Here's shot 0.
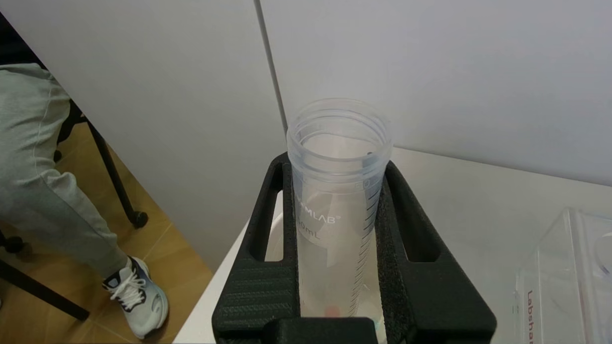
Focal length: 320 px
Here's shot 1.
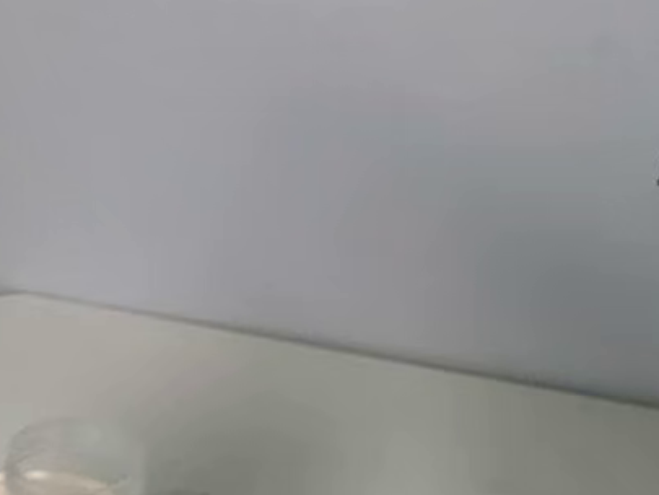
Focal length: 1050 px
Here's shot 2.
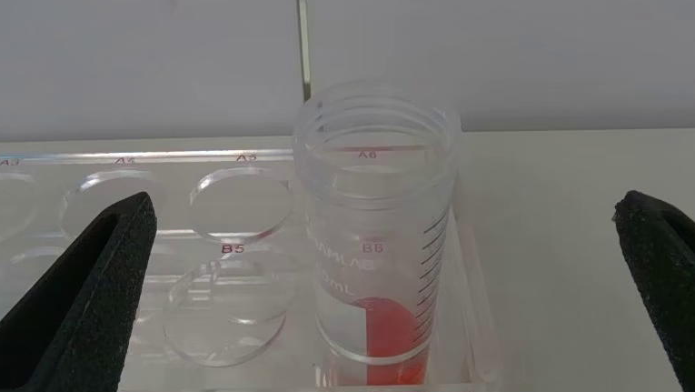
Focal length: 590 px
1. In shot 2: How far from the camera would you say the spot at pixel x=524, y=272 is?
approx. 0.260 meters
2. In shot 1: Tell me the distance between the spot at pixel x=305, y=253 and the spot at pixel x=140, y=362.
approx. 0.085 meters
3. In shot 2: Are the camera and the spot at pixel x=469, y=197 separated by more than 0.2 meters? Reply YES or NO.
YES
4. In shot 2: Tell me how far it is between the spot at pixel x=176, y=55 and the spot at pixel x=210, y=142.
approx. 0.047 meters
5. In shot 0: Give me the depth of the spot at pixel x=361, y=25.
approx. 0.252 meters
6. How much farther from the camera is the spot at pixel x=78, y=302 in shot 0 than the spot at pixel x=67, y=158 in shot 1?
0.681 meters
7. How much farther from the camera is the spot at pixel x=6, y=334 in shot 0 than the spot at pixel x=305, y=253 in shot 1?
0.639 meters
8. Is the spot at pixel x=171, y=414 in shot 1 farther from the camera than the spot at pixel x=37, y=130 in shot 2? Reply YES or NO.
YES
